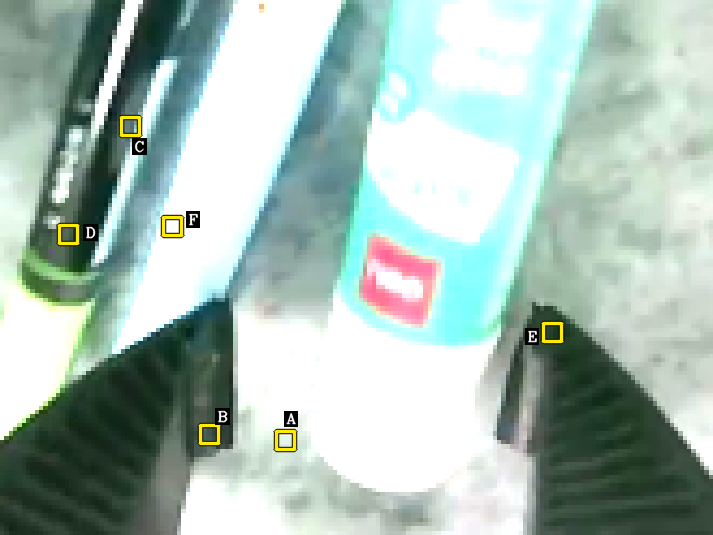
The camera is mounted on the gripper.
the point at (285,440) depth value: 138 mm
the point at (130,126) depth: 105 mm
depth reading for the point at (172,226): 113 mm
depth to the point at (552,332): 123 mm
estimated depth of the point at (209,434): 117 mm
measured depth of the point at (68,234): 110 mm
